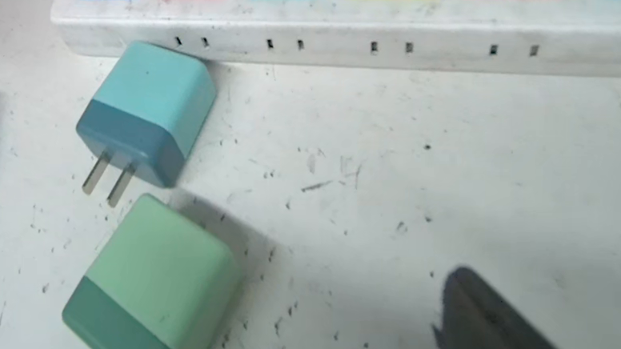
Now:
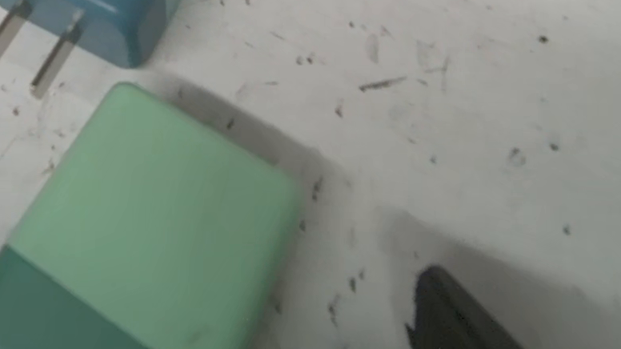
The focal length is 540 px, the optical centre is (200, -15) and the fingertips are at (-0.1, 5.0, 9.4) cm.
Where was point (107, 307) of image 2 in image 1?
[125, 305]
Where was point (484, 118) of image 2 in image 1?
[382, 204]
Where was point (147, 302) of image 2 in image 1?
[143, 302]
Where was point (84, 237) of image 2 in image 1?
[118, 272]
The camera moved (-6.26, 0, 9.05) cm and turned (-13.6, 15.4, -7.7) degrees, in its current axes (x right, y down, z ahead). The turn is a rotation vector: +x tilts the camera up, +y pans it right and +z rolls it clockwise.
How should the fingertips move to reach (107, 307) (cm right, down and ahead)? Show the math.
Match in image 1: (125, 305)
Lens distortion: small, but non-square pixels can throw off triangulation
Estimated depth ≈ 8.1 cm
Right of the camera ≈ -1.4 cm
Down from the camera ≈ 4.6 cm
Offset = (right, down, depth) - fingertips = (-1.4, 4.6, 8.1) - (-0.1, 5.0, 9.4) = (-1.3, -0.4, -1.3) cm
Between the fingers? maybe
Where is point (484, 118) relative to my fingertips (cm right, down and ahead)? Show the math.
Match in image 1: (382, 204)
Lens distortion: small
With the camera's turn undone = (382, 204) rotated by (13.6, -15.4, 7.7) degrees = (205, 70)
Shift in x = 205 - 484 = -279 px
Pixels from centre = 205 - 200 = 5 px
Depth = (focal length * move right - pixels from centre * move ahead) / shift = (540 * (-6.26) - 5 * 9.05) / (-279) = (-3380.4 - 45.25) / (-279) = -3425.65 / (-279) = 12.3 cm
Right of the camera ≈ 6.5 cm
Down from the camera ≈ 2.8 cm
Offset = (right, down, depth) - fingertips = (6.5, 2.8, 12.3) - (-0.1, 5.0, 9.4) = (6.6, -2.2, 2.9) cm
Between the fingers? no
